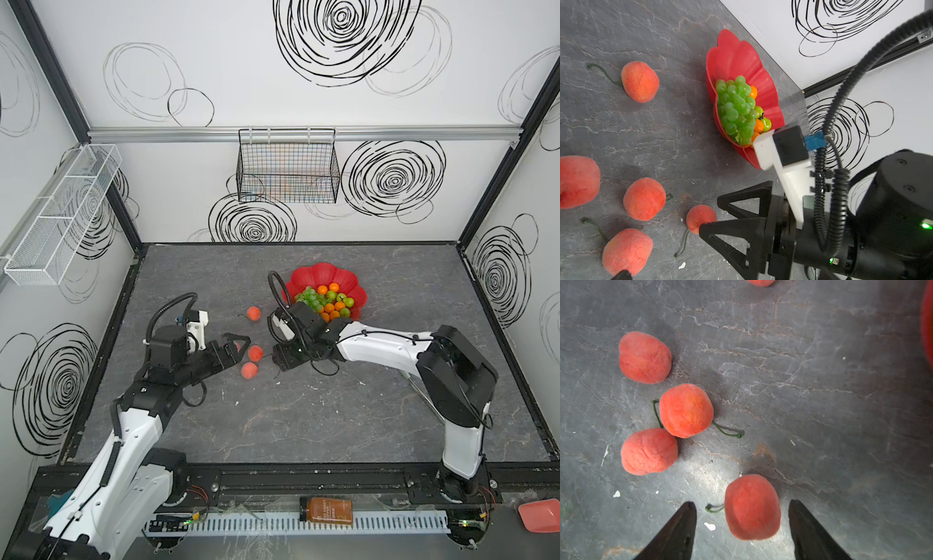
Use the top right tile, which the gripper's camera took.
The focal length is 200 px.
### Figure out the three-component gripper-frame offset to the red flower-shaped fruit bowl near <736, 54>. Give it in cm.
2.6 cm right, then 9.3 cm up, then 39.5 cm forward

